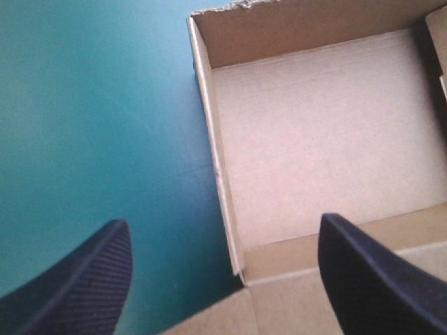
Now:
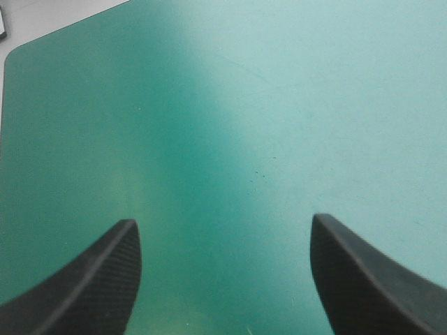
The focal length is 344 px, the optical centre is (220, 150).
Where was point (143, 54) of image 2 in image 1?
out of view
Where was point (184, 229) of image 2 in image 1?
out of view
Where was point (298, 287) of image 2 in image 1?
out of view
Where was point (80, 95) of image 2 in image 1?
out of view
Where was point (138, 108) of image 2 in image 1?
out of view
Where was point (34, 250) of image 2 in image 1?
out of view
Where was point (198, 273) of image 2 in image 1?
out of view
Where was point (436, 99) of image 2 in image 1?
[384, 219]
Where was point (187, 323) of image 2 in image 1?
out of view
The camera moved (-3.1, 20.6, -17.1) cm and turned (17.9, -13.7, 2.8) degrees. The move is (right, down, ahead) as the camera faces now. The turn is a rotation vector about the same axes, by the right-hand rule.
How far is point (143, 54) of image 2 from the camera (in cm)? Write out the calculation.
In image 1: out of view, so can't triangulate
Estimated depth ≈ 57.4 cm
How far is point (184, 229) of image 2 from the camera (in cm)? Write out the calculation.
In image 1: out of view, so can't triangulate
Estimated depth ≈ 41.5 cm
